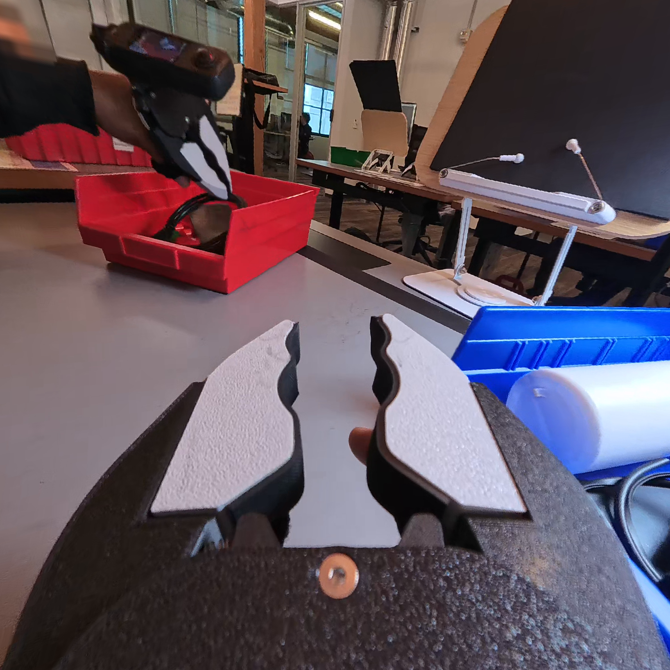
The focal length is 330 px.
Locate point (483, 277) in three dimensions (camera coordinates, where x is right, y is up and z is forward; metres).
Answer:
(1.076, 0.412, 2.384)

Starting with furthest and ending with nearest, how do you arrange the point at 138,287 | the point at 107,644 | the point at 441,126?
the point at 441,126, the point at 138,287, the point at 107,644

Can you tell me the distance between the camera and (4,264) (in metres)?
0.406

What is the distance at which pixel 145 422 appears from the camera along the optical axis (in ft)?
0.760

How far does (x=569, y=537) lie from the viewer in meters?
0.056

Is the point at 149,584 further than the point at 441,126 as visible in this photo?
No

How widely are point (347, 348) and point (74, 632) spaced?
30.7 cm

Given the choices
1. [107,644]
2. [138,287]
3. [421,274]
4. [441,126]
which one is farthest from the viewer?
[421,274]

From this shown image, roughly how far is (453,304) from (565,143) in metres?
0.219

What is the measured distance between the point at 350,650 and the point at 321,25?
6915 millimetres

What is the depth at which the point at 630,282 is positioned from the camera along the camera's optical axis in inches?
50.66

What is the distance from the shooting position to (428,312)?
45.3cm

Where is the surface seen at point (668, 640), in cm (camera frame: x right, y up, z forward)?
(12.2, -11.1, 11.5)

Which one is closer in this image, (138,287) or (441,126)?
(138,287)

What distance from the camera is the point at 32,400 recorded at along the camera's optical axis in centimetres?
23.5

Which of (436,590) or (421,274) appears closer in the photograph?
(436,590)

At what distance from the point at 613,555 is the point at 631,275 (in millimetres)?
1672

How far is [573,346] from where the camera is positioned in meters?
0.261

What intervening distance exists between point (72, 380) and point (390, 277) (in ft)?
1.438

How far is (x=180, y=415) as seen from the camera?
0.083m

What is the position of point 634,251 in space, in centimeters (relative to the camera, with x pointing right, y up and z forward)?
(108.9, 30.2, 119.4)

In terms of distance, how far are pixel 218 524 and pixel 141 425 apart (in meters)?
0.204

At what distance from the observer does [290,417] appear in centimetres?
8.1
